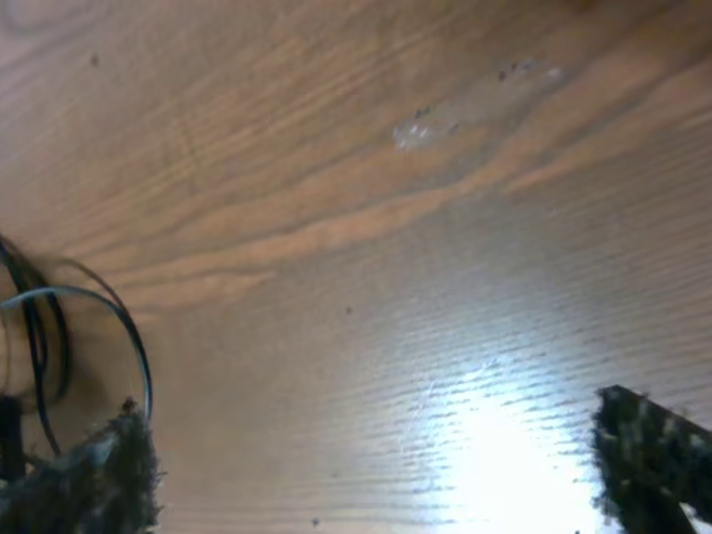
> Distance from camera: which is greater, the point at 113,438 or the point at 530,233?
the point at 530,233
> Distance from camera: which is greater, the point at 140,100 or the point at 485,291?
the point at 140,100
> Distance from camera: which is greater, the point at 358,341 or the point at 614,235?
the point at 358,341
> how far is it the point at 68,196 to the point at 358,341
about 9.7 inches
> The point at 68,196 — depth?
about 13.9 inches
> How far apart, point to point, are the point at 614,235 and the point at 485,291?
about 2.5 inches
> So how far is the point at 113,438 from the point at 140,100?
about 11.2 inches
